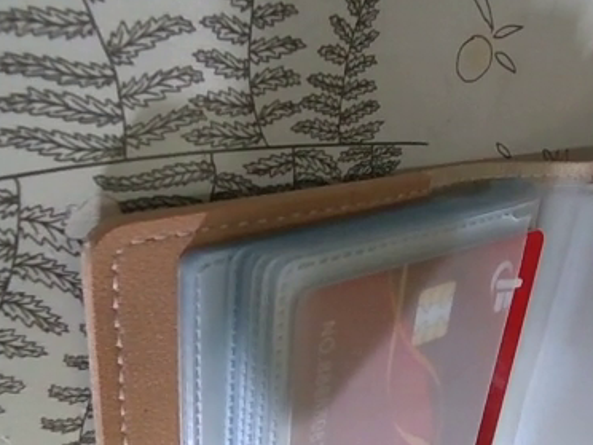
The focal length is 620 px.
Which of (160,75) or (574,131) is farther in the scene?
(574,131)

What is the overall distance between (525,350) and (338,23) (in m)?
0.079

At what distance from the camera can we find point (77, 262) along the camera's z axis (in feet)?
0.265

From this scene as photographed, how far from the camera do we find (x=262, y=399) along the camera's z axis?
0.090m

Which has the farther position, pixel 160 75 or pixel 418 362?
pixel 418 362

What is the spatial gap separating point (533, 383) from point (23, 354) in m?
0.107

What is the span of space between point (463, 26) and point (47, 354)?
0.267 ft

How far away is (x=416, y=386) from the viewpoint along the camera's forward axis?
107 mm

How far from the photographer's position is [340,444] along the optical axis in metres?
0.101

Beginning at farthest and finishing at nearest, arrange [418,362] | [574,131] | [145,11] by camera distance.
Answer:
[574,131]
[418,362]
[145,11]

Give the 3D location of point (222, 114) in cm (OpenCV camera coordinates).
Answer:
(-1.0, -1.4, 8.5)

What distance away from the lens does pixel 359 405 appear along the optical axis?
10.0 centimetres

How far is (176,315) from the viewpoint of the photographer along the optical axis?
8.5cm

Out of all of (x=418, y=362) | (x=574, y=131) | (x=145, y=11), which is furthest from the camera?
(x=574, y=131)

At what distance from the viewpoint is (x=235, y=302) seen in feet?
0.284

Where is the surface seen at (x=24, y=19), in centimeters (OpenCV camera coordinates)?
(-2.9, -2.2, 6.8)

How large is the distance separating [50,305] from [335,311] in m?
0.039

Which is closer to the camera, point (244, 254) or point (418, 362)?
point (244, 254)

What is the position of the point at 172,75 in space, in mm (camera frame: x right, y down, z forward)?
(-15, -18, 79)

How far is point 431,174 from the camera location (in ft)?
0.355

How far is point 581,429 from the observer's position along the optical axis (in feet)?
0.517

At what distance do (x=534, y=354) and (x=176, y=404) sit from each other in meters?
0.082

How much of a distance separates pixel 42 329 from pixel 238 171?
1.34 inches
